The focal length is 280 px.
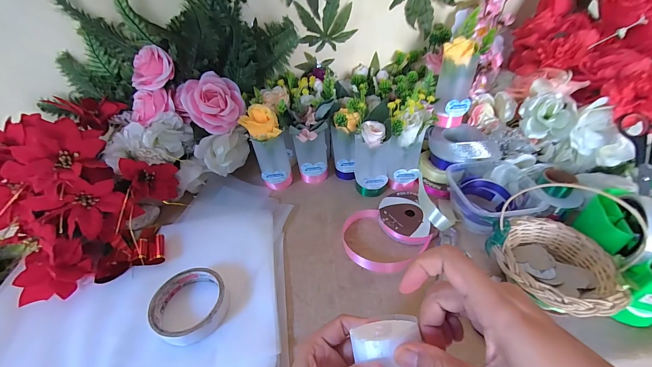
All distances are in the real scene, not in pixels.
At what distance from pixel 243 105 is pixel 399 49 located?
0.319 metres

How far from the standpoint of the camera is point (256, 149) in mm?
473

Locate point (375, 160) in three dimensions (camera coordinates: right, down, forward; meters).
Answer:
(0.083, -0.038, 0.478)

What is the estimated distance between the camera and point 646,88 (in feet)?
1.236

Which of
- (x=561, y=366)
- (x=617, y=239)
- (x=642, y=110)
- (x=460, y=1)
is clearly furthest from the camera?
(x=460, y=1)

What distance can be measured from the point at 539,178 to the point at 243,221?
1.550ft

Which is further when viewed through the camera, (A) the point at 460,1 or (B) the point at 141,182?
(A) the point at 460,1

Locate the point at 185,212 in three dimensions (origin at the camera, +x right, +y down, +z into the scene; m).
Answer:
(-0.237, 0.050, 0.476)

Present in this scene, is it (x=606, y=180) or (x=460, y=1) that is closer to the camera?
(x=606, y=180)

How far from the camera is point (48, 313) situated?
360 mm

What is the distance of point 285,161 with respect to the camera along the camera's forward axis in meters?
0.523

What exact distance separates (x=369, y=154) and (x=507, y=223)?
0.217 m

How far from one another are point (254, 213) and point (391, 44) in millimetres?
410

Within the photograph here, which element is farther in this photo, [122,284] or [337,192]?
[337,192]

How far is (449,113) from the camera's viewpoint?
0.475 m

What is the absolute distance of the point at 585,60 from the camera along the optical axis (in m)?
0.417

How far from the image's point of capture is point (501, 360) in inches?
6.24

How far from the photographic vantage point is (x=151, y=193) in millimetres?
446

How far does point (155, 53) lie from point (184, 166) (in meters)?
0.186

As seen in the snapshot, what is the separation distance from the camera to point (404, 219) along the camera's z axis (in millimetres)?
436

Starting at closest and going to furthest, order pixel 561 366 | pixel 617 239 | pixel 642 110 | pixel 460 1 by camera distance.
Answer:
pixel 561 366
pixel 617 239
pixel 642 110
pixel 460 1

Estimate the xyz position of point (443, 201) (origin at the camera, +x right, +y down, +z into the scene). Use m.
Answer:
(0.200, 0.031, 0.484)

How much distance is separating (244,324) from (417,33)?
55.9 cm
